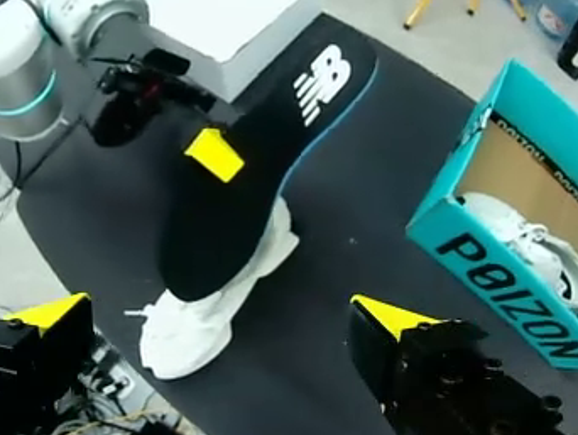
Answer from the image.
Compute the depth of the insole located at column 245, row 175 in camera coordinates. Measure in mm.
about 269 millimetres
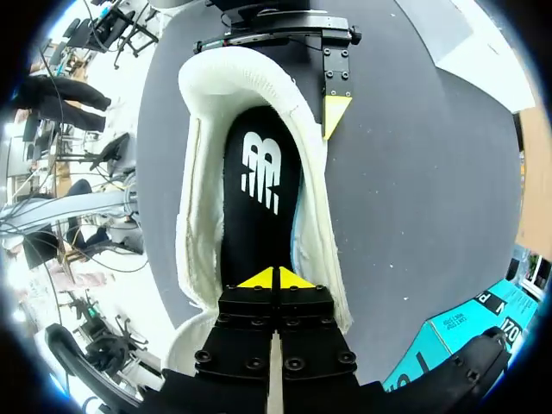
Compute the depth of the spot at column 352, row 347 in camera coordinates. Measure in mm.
about 179 millimetres
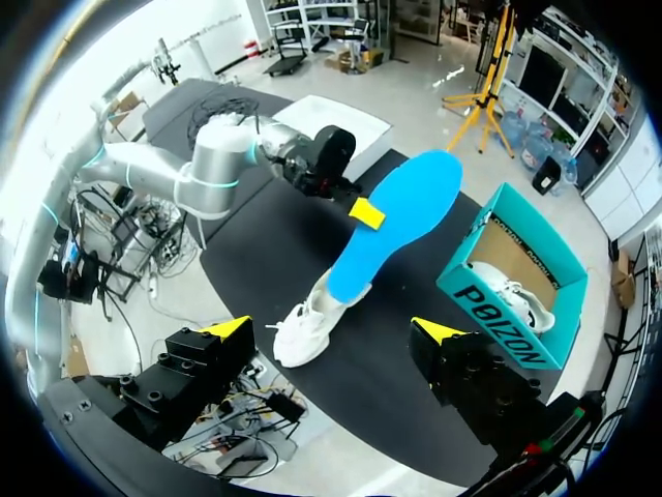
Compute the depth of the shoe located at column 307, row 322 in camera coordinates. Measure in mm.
about 391 millimetres
